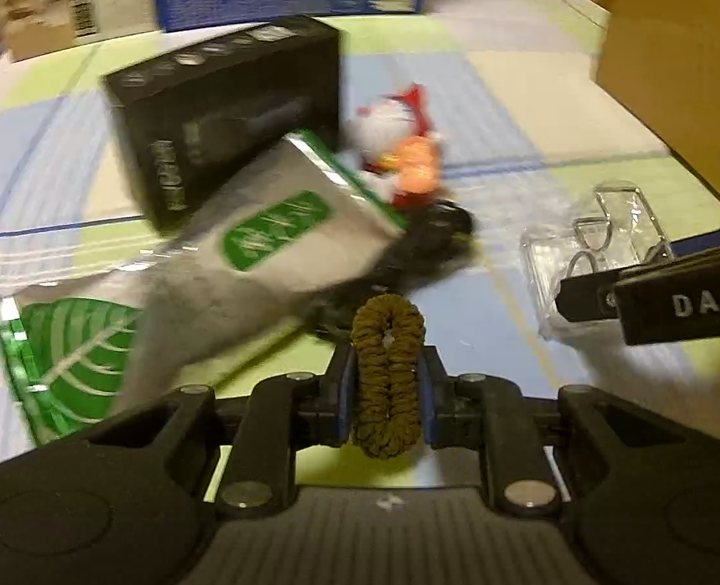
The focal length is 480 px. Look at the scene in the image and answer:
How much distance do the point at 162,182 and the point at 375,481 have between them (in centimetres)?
17.0

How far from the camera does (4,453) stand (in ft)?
0.525

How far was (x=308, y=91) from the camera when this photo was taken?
0.803ft

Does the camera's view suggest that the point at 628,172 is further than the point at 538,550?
Yes

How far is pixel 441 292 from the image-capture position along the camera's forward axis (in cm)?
22.6

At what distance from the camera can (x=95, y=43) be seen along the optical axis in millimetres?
408

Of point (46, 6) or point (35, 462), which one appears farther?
point (46, 6)

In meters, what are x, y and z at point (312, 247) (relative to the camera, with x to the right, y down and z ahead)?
(-0.020, -0.019, 0.207)

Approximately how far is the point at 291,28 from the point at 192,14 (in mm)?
259

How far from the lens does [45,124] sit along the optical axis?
0.313 metres

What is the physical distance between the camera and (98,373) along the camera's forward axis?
16.1 cm

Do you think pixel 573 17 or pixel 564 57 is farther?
pixel 573 17

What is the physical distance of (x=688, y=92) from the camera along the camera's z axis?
0.274m

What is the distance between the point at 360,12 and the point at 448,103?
0.642 feet

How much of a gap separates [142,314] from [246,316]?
0.134ft

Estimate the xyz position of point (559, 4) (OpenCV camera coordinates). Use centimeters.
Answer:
(26.7, -38.4, 52.8)

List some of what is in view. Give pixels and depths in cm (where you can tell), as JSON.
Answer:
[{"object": "red-and-white cat figurine", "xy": [402, 146], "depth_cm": 24.1}, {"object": "silver-green foil pouch", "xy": [247, 281], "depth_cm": 18.6}, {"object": "black cable", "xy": [428, 242]}, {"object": "black box", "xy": [221, 113], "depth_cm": 22.1}, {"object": "brown coiled hair tie", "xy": [388, 346]}]

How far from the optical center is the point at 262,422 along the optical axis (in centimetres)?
8.7
